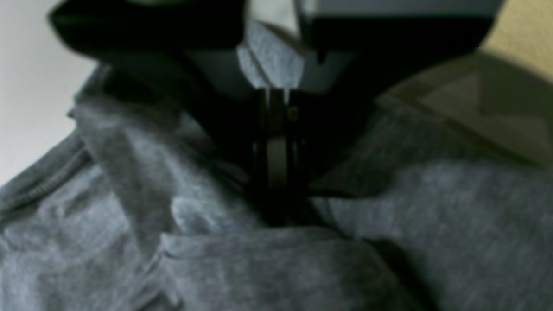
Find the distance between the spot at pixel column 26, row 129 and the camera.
0.20 m

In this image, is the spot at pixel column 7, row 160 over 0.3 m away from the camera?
Nope

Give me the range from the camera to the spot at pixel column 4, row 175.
0.19 m

